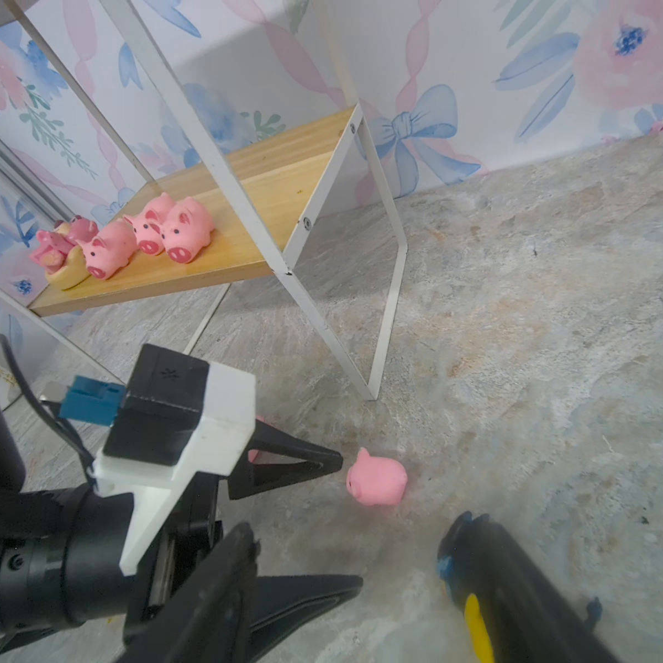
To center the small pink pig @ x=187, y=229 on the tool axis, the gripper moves 129 mm to the left and 33 mm up.
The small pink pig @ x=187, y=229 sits 255 mm from the camera.
